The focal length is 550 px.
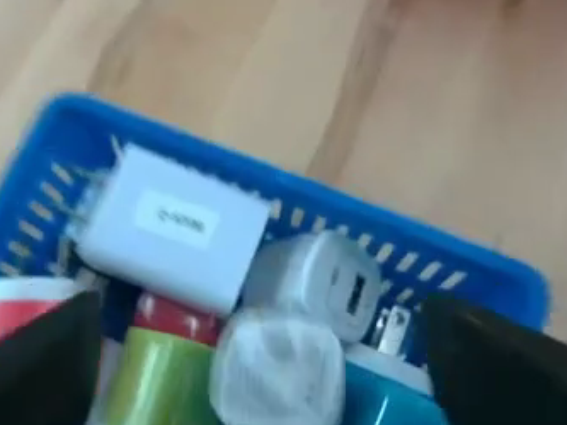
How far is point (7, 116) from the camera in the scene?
0.222m

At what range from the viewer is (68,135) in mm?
167

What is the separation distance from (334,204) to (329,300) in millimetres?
27

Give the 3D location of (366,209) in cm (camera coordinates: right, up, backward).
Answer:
(2.3, 0.1, -16.0)

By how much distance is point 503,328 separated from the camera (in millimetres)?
91

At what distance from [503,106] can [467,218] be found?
50mm

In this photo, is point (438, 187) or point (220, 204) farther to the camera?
point (438, 187)

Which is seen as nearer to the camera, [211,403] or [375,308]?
[211,403]

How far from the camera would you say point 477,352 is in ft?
0.298

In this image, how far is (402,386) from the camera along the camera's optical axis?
14.4cm

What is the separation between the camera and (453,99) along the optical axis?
0.232m

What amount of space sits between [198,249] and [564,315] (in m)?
0.137

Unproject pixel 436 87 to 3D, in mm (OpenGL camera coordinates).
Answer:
(61, 51, -233)

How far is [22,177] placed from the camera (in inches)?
6.24

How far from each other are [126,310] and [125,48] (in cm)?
12.6

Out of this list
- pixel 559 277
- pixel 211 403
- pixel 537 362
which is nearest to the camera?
pixel 537 362

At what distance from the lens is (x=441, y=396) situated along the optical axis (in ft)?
0.335
